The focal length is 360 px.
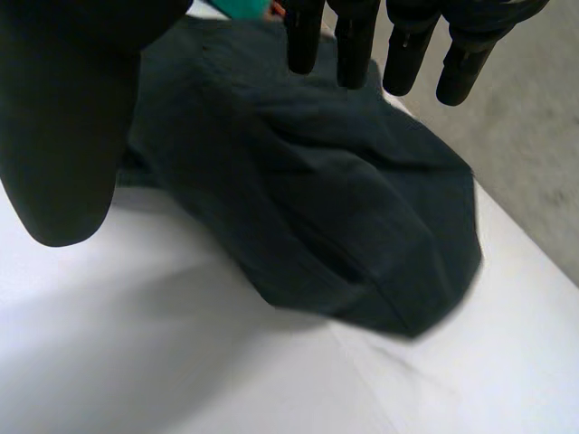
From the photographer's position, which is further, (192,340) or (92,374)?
(192,340)

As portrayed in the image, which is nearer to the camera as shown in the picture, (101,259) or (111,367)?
(111,367)

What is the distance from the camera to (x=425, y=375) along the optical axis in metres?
0.250

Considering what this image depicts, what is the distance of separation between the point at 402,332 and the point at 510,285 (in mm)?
242

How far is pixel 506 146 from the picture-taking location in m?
0.620

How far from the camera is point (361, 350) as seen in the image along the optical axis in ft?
0.766

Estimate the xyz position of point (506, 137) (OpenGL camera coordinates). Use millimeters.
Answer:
(384, 133, -618)

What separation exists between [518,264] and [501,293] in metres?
0.122

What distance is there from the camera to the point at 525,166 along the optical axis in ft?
1.985

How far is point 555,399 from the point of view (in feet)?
1.035

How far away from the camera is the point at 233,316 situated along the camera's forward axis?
0.200 metres

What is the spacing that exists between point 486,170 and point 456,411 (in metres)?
0.522

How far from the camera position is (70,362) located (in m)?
0.149

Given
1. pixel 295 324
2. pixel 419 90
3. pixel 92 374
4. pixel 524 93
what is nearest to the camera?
pixel 92 374

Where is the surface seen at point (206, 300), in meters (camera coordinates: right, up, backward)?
(-0.044, -0.048, -0.197)

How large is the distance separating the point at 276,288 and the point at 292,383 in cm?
5.4

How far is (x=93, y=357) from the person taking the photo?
0.503ft

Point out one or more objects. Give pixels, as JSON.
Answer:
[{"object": "cloth", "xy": [308, 189]}]
